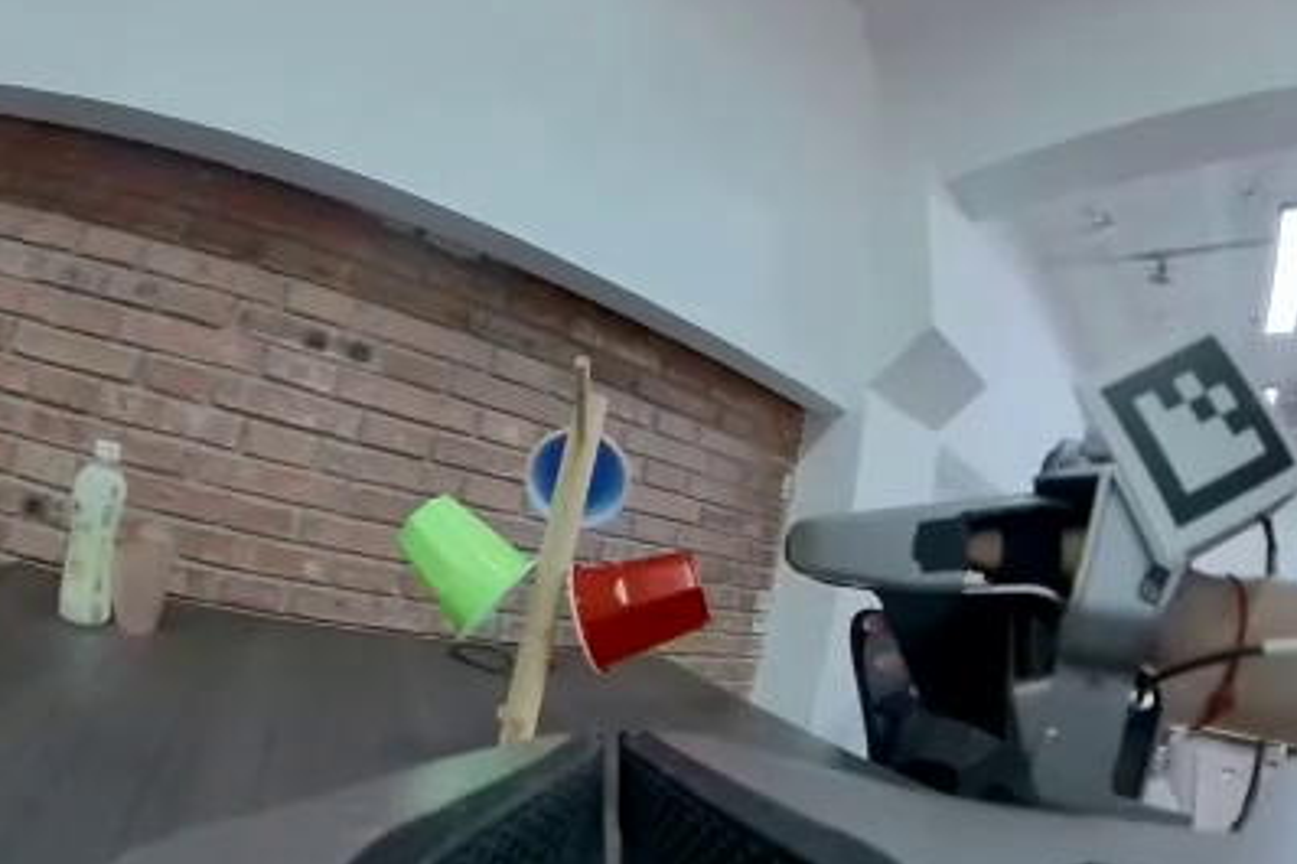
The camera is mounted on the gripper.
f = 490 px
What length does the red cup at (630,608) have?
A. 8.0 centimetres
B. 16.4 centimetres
A.
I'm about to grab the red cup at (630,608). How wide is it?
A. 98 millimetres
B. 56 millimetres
B.
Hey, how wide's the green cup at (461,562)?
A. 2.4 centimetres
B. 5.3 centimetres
B.
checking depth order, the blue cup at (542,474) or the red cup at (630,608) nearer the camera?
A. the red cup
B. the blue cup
A.
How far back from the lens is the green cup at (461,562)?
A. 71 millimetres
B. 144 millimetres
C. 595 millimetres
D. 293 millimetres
D.
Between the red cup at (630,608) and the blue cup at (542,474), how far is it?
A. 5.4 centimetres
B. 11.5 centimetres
B.
